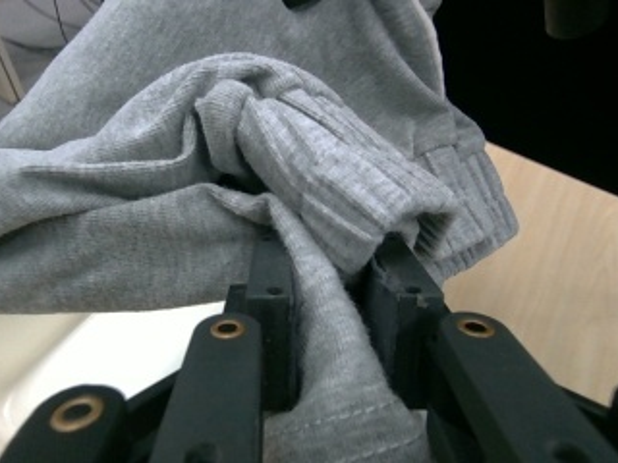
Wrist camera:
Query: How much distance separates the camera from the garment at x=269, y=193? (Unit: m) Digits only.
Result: 0.104
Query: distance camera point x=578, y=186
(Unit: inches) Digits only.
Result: 17.8
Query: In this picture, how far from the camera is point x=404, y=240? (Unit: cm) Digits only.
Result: 10.1
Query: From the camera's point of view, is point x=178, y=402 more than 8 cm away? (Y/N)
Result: N.
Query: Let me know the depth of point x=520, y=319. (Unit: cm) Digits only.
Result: 33.5
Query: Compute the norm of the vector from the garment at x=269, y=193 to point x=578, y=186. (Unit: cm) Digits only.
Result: 45.8
